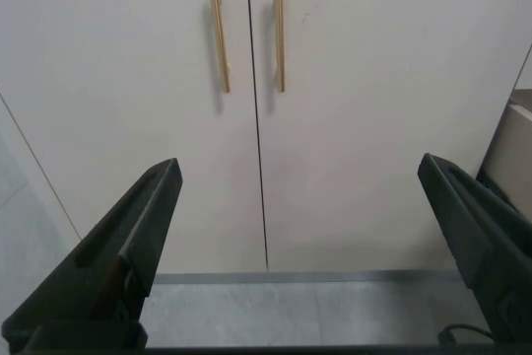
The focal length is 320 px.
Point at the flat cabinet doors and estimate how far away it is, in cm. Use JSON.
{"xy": [359, 117], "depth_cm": 51.6}
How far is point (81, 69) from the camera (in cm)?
45.4
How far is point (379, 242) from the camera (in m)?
0.69
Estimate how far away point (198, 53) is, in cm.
44.6
